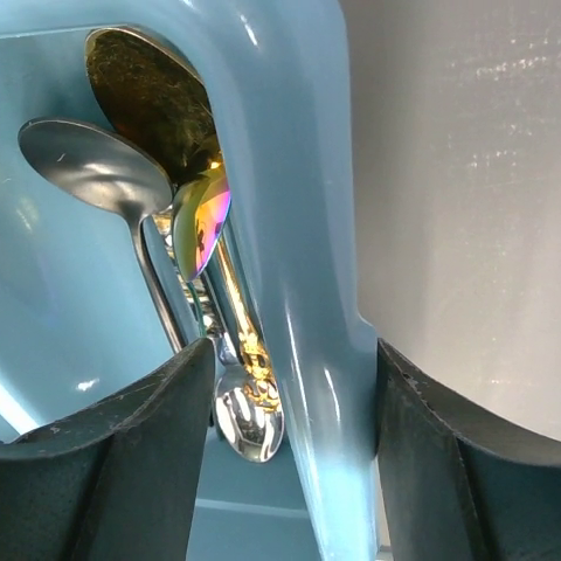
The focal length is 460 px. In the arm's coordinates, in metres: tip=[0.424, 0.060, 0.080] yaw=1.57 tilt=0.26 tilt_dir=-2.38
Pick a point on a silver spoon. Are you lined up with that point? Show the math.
Silver spoon: pixel (94, 164)
Spot straight below the gripper: (315, 244)
Offset right in the image ≈ -0.069 m
Offset up in the image ≈ 0.046 m
Image right, in the arm's axes = (cos(yaw), sin(yaw)) = (cos(1.57), sin(1.57)) = (0.001, 1.000)
Image up, in the arm's axes = (-sin(yaw), cos(yaw)) = (-1.000, 0.001)
Move = offset right × image right + offset up × image up = -0.069 × (0.001, 1.000) + 0.046 × (-1.000, 0.001) = (-0.046, -0.069) m
Target = tip + move = (0.424, 0.060) + (-0.046, -0.069) = (0.378, -0.009) m
Length of the move = √((-0.046)² + (-0.069)²) = 0.083 m
Lined up (within 0.02 m)? 0.083 ≥ 0.02, so no
